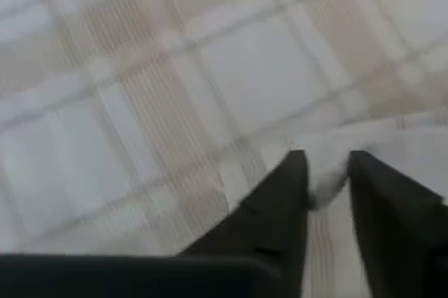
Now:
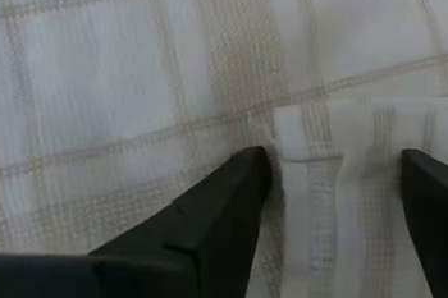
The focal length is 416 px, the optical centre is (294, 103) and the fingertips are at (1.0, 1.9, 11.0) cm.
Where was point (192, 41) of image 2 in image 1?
[129, 125]
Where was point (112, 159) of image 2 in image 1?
[82, 230]
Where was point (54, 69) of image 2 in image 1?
[24, 170]
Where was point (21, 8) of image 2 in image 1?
out of view
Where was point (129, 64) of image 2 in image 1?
[83, 153]
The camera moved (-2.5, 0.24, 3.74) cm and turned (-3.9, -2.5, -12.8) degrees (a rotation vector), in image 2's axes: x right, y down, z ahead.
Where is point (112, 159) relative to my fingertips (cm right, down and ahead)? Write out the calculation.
Same point in image 1: (82, 230)
Lens distortion: small
Corrected for the turn = (82, 230) rotated by (3.9, 2.5, 12.8) degrees = (88, 151)
Disparity in x = 88 - 112 = -24 px
Pixels from centre = 88 - 294 = -206 px
Depth = (focal length * move right - pixels from centre * move ahead) / disparity = (416 * (-2.5) - (-206) * 3.74) / (-24) = (-1040 - (-770.44)) / (-24) = -269.56 / (-24) = 11.2 cm
Right of the camera = (x - centre x) * depth / focal length = (112 - 294) * 11.2 / 416 = -4.9 cm
Down from the camera = (y - centre y) * depth / focal length = (159 - 103) * 11.2 / 416 = 1.5 cm
From the fingertips = (right, down, depth) - fingertips = (-4.9, 1.5, 11.2) - (1.0, 1.9, 11.0) = (-5.9, -0.4, 0.2) cm
Would closing now pinch that exact spot? no
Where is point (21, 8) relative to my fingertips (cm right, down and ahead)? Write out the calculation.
Same point in image 1: out of view, so can't triangulate
Estimated depth ~ 11.0 cm
Right of the camera = (x - centre x) * depth / focal length = (21 - 294) * 11.0 / 416 = -7.2 cm
Down from the camera = (y - centre y) * depth / focal length = (8 - 103) * 11.0 / 416 = -2.5 cm
From the fingertips = (right, down, depth) - fingertips = (-7.2, -2.5, 11.0) - (1.0, 1.9, 11.0) = (-8.2, -4.4, 0.0) cm
Would closing now pinch that exact spot? no
